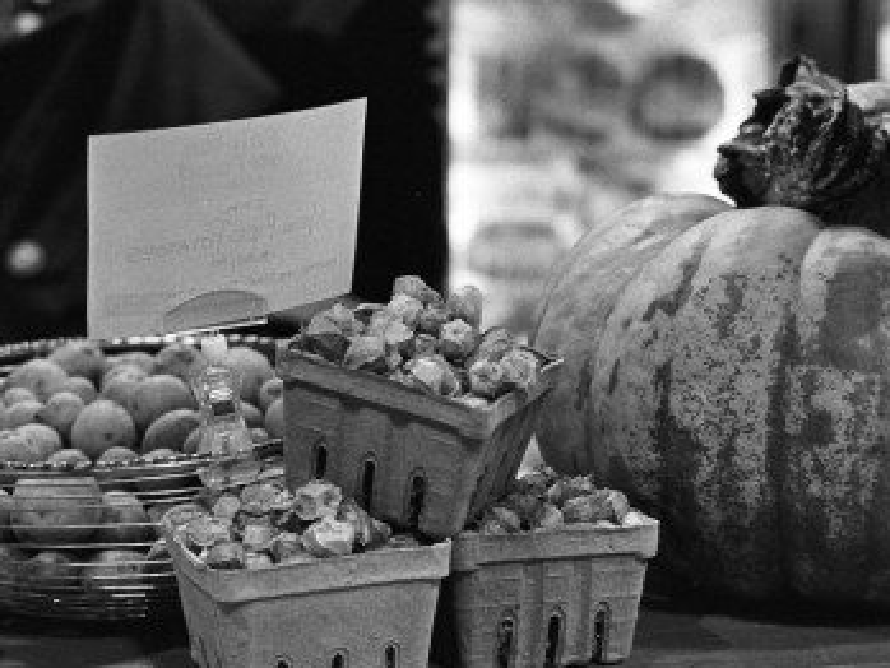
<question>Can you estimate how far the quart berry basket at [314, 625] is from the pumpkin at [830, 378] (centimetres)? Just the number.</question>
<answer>27.2</answer>
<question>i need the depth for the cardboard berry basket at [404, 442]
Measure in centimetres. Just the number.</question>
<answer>110.9</answer>
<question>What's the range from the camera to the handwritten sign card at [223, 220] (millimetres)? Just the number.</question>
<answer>1187</answer>
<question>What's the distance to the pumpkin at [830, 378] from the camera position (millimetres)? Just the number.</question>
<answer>1212</answer>
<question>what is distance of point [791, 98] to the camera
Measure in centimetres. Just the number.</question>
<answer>130.2</answer>
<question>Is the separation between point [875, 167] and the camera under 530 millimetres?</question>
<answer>no</answer>
